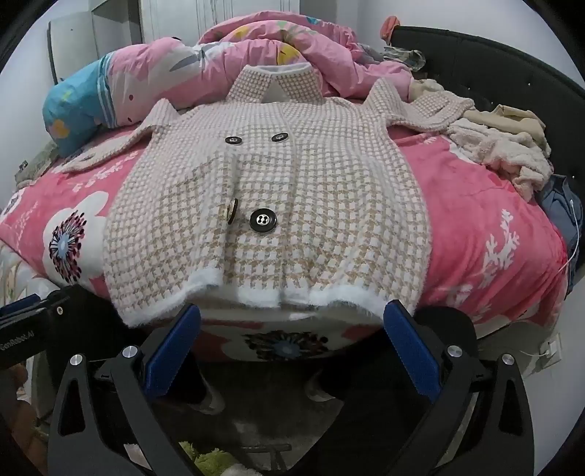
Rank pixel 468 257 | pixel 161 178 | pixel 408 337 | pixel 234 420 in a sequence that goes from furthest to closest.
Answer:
pixel 234 420
pixel 161 178
pixel 468 257
pixel 408 337

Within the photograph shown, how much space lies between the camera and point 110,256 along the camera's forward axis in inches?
8.49

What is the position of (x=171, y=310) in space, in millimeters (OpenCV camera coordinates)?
(-125, 71, 207)

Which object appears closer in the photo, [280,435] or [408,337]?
[408,337]

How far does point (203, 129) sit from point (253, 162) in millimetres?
198

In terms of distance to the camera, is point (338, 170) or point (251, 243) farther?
point (338, 170)

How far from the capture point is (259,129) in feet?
1.17

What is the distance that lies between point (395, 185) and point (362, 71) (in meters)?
0.45

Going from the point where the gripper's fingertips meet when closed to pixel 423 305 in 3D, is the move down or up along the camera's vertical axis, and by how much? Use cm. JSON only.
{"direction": "down", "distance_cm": 3.5}

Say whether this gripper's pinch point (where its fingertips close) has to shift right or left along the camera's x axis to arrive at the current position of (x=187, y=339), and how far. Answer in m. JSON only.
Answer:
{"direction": "left", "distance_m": 0.050}

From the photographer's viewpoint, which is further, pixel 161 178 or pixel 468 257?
pixel 161 178

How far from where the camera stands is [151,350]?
68 millimetres

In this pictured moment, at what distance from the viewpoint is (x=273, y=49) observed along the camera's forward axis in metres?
0.45

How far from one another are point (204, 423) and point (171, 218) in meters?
0.61

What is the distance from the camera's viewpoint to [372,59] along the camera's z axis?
61.8 centimetres

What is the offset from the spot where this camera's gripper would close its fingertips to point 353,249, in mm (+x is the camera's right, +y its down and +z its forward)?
(57, -30, 73)

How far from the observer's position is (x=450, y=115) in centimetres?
39.9

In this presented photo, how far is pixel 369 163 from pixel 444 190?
123 mm

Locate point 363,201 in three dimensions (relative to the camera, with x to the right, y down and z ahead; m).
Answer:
(0.077, -0.042, 0.224)

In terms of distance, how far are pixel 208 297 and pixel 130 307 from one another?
115 millimetres

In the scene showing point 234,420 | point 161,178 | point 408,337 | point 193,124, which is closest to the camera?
point 408,337

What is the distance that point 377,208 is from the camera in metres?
0.20

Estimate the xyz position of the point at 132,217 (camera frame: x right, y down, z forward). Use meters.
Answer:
(-0.202, -0.032, 0.239)

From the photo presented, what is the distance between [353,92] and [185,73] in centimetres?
46.6

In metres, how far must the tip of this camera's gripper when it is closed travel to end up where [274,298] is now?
0.07

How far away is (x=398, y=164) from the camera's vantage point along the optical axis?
0.891 ft

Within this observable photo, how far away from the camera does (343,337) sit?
0.858ft
